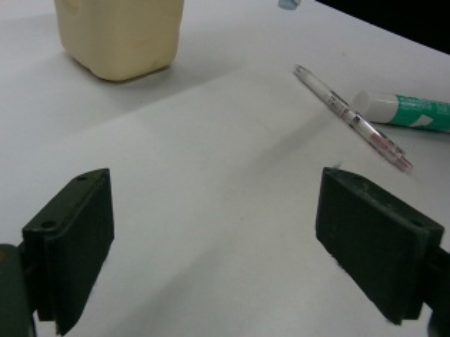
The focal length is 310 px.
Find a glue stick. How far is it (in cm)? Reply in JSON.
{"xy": [387, 109], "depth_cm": 25.9}
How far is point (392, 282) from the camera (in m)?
0.072
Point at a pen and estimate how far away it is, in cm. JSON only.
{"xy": [377, 140], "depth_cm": 24.6}
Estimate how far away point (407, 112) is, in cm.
26.1
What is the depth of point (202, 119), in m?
0.244
